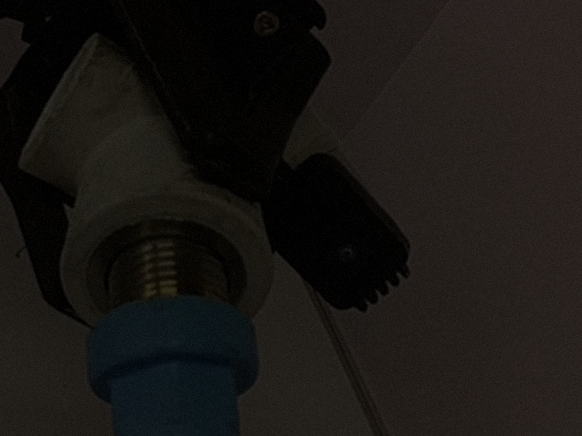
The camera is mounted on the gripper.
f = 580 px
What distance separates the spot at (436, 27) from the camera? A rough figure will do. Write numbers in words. Seventy-nine centimetres
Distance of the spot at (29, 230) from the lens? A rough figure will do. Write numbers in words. Eleven centimetres
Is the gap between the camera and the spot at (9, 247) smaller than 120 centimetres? Yes
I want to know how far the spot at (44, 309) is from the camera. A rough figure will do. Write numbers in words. Fifty centimetres
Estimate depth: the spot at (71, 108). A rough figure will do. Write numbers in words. Ten centimetres
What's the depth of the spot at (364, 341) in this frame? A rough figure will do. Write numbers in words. Seventy-eight centimetres
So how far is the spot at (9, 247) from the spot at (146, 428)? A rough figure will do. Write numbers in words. Fifty-three centimetres
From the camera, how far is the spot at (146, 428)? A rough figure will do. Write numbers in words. Seven centimetres
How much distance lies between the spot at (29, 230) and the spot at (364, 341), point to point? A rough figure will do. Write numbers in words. Seventy centimetres
